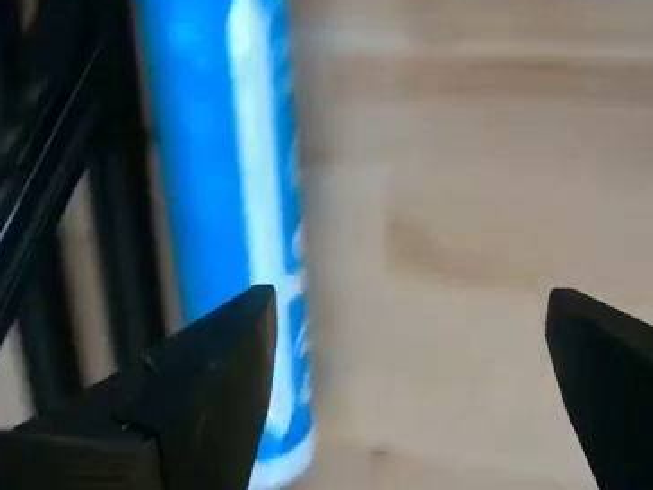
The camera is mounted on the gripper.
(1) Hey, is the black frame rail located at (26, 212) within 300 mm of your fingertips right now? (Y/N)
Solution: Y.
